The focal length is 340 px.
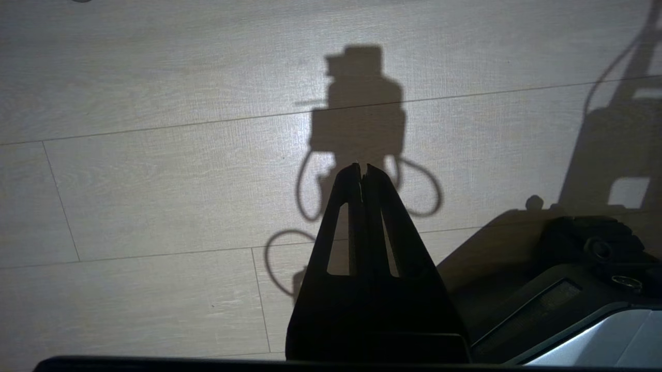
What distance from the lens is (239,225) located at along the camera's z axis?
0.52 m

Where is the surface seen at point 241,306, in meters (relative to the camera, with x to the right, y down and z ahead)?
(-0.148, 0.190, 0.554)

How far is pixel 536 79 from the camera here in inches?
17.87

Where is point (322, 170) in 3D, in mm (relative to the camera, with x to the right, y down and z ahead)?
(-13, -30, 493)

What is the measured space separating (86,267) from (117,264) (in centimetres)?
5.7

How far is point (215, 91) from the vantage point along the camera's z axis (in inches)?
18.44

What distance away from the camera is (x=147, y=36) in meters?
0.45

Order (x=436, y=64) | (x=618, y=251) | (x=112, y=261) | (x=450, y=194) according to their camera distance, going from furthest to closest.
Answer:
1. (x=112, y=261)
2. (x=450, y=194)
3. (x=436, y=64)
4. (x=618, y=251)

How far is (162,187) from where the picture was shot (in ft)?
1.66

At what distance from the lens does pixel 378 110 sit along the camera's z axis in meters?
0.47

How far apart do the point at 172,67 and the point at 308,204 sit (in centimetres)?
26.9

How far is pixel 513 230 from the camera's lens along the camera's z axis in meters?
0.51

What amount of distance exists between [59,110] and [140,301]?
0.32 m

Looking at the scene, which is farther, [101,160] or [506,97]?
[101,160]

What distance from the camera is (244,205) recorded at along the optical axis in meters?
0.51

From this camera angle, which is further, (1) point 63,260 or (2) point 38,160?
(1) point 63,260

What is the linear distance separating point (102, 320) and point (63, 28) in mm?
462

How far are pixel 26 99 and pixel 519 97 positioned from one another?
0.70 metres

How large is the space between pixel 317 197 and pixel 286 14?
25.2cm

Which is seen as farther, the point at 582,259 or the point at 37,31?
the point at 37,31

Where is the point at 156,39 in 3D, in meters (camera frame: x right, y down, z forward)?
(-0.237, -0.207, 0.453)

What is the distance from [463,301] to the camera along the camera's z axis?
50.8 cm

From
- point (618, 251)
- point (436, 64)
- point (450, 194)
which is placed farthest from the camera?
point (450, 194)
